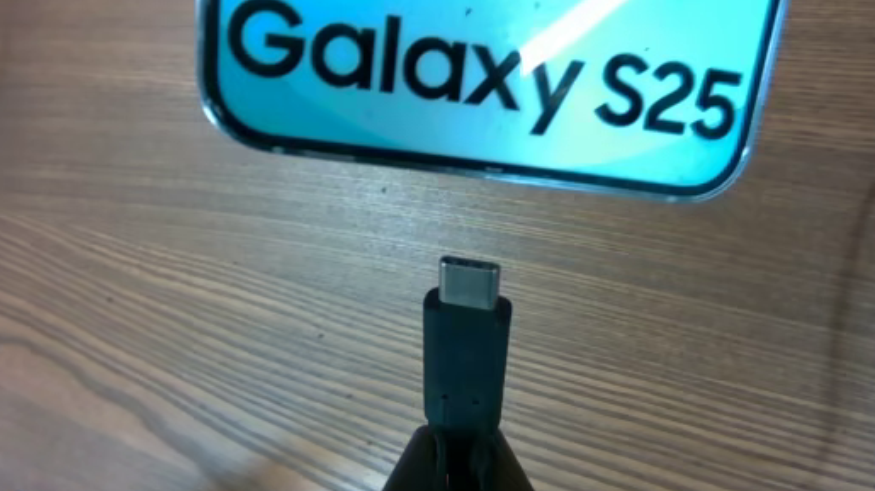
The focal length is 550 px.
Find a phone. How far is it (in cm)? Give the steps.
Pixel: (551, 65)
Opposite edges: (199, 73), (768, 73)
Size in the image = 768 − 199 = 569 px
Actual size ≈ 6.0 cm
Depth = focal length × actual size ÷ size in the image = 550 × 6.0 ÷ 569 = 5.8 cm
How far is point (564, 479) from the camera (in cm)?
28.9
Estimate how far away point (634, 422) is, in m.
0.279
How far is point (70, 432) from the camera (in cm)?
43.1
